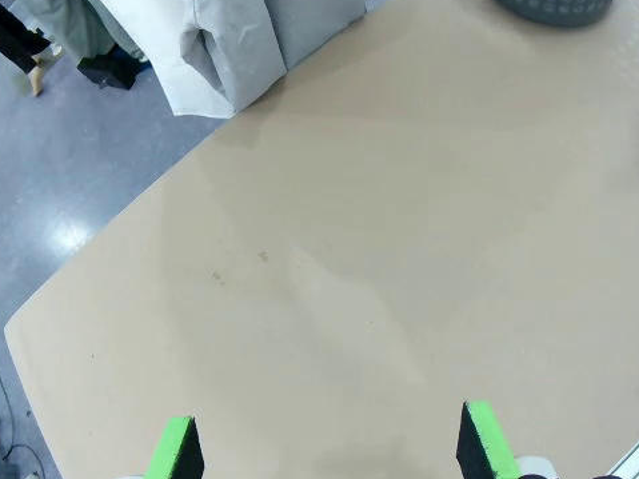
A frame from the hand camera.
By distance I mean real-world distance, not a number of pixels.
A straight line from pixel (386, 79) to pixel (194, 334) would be 37.3 centimetres long.
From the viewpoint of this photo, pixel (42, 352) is 55.0 centimetres away.
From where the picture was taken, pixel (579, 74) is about 50.3 centimetres away.
